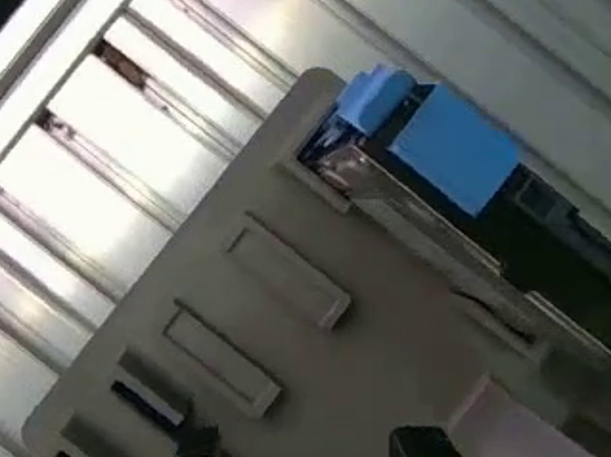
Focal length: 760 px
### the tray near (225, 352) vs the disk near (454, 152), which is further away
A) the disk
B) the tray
B)

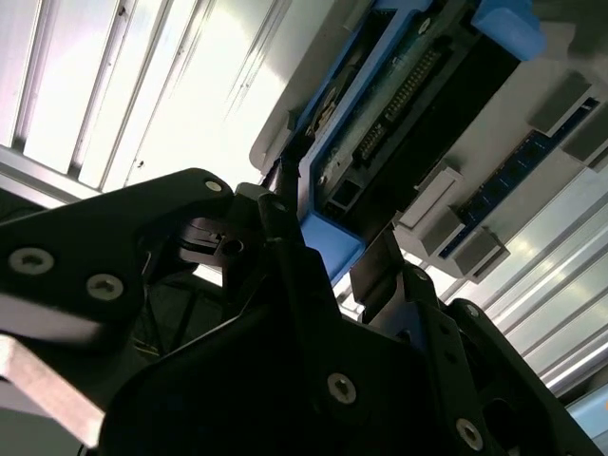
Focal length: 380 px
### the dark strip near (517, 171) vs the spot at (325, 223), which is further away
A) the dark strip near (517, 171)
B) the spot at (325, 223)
A)

